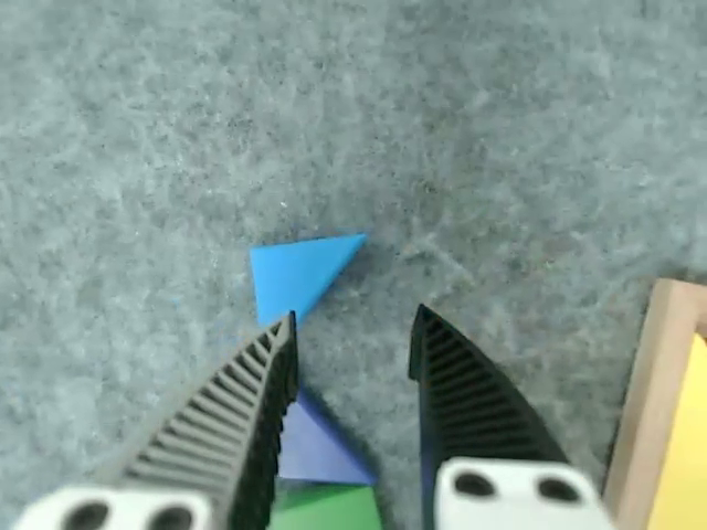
How far away from the viewer does the spot at pixel column 162, row 39 sit?

5.7 inches

So is the spot at pixel column 635, row 405 further from the camera than 4 inches, would you say? Reply YES or NO.

YES

What distance is the light blue triangle at column 299, row 274 from the camera at?

5.5 inches

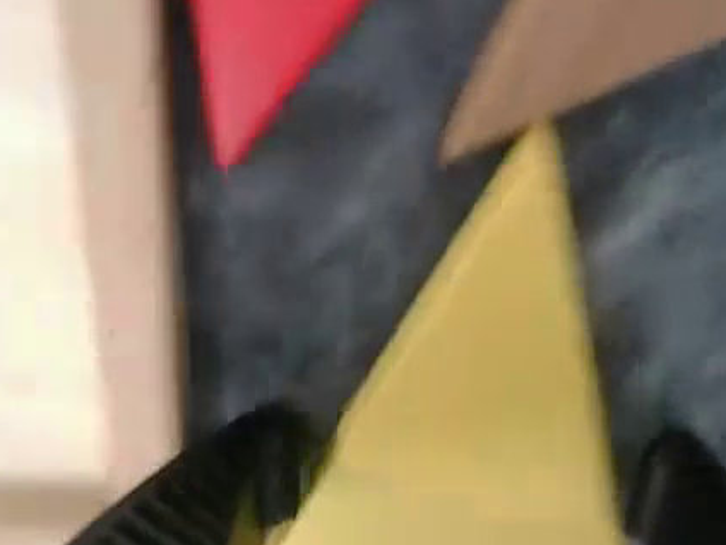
How far away from the viewer does the yellow triangle at column 475, row 424 sit?

4.2 inches

So is the tan triangle at column 612, row 11 further from the camera than 8 inches, would you say? Reply YES or NO.

NO

What distance is the spot at pixel column 324, row 57 from the camera at?

3.8 inches

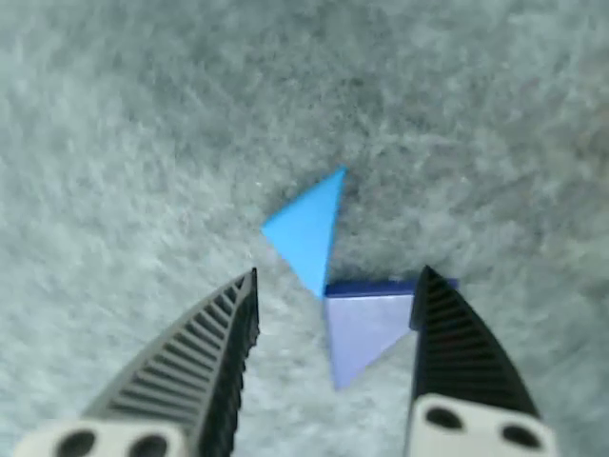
How far away from the viewer does the light blue triangle at column 309, row 229 sit?

5.5 inches

So is the grey felt at column 115, row 114 further from the camera than 4 inches, would you say? Reply YES or NO.

YES

What distance is the purple triangle at column 357, row 328 from the camera at?

6.3 inches

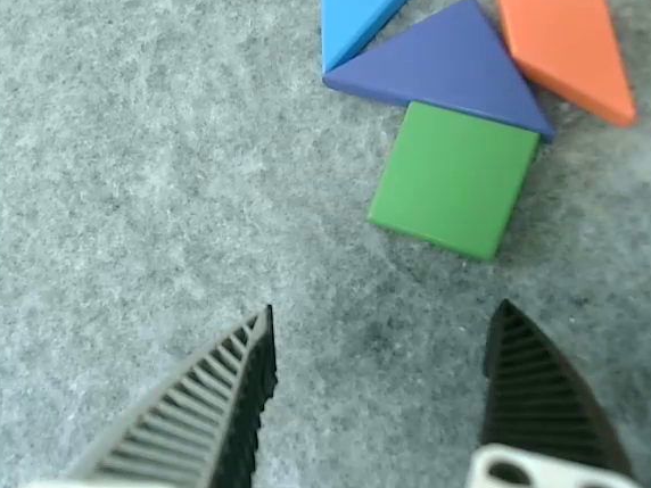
How far away from the viewer does the spot at pixel column 428, row 468 sit?

5.0 inches

So is the green square at column 455, row 179 further from the camera than 3 inches, would you say? Reply YES or NO.

YES

What distance is the spot at pixel column 15, row 179 from the camera at?

6.5 inches

